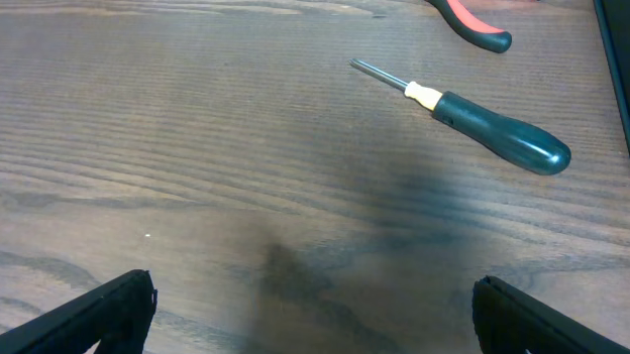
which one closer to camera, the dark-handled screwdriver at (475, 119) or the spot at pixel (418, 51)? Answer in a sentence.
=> Between the dark-handled screwdriver at (475, 119) and the spot at pixel (418, 51), the one closer to the camera is the dark-handled screwdriver at (475, 119).
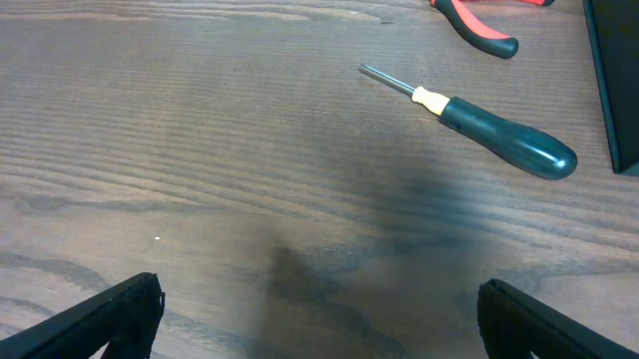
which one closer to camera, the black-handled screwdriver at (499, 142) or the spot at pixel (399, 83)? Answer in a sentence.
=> Between the black-handled screwdriver at (499, 142) and the spot at pixel (399, 83), the one closer to the camera is the black-handled screwdriver at (499, 142).
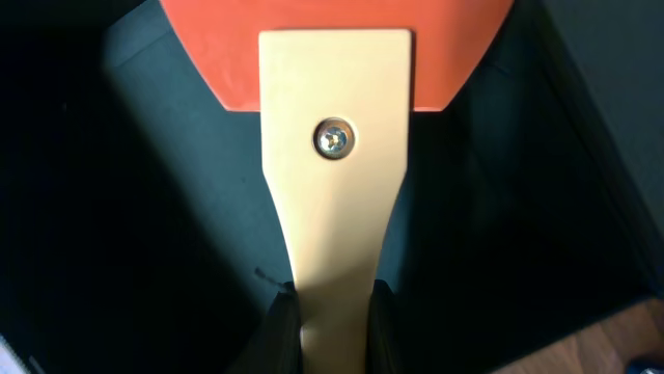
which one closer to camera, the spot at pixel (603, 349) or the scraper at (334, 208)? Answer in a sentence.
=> Between the spot at pixel (603, 349) and the scraper at (334, 208), the one closer to the camera is the scraper at (334, 208).
